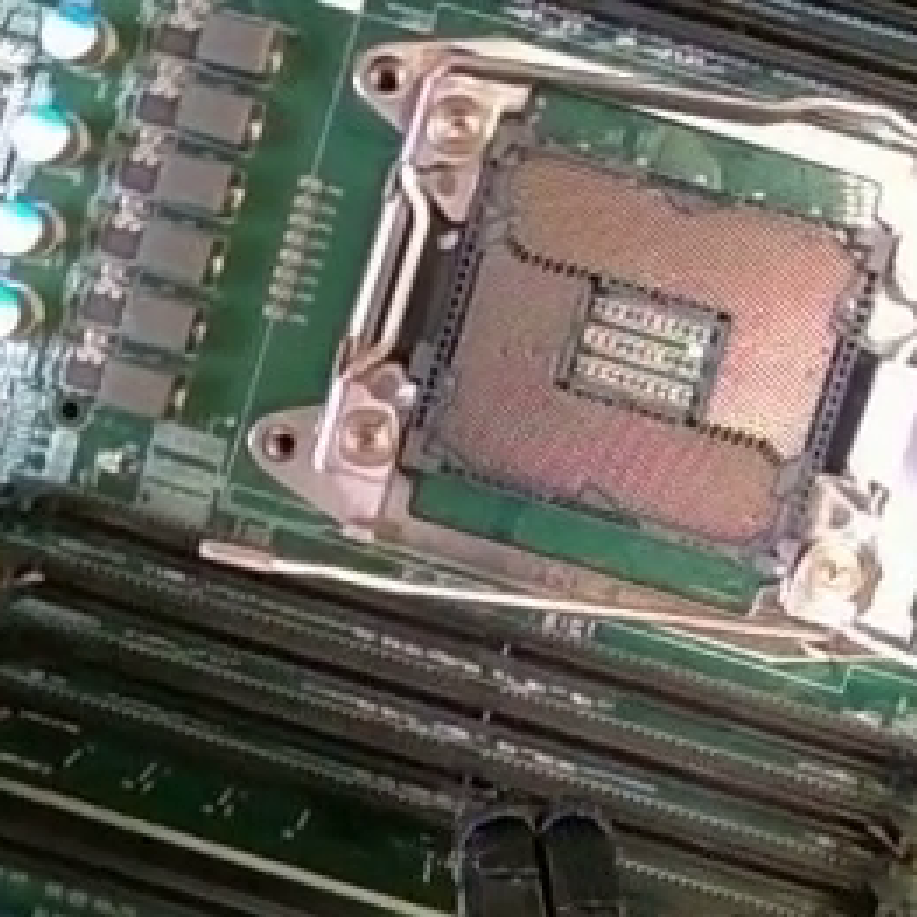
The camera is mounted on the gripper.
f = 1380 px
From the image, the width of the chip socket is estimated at 5.9 centimetres.
